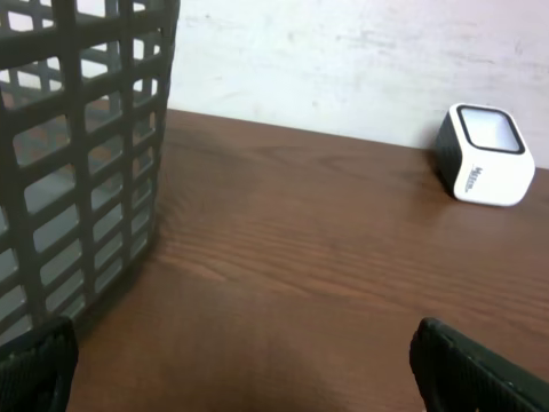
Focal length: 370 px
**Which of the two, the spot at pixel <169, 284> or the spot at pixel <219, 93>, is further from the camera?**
the spot at pixel <219, 93>

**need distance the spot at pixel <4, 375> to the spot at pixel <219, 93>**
22.0 inches

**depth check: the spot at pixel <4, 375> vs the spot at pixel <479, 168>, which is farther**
the spot at pixel <479, 168>

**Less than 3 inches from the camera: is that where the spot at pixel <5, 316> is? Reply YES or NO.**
NO

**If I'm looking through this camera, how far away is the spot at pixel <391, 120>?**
23.0 inches

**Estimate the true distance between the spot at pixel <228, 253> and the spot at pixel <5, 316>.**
8.0 inches

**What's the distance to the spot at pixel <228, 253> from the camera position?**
13.3 inches

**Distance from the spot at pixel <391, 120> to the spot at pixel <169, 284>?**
17.2 inches

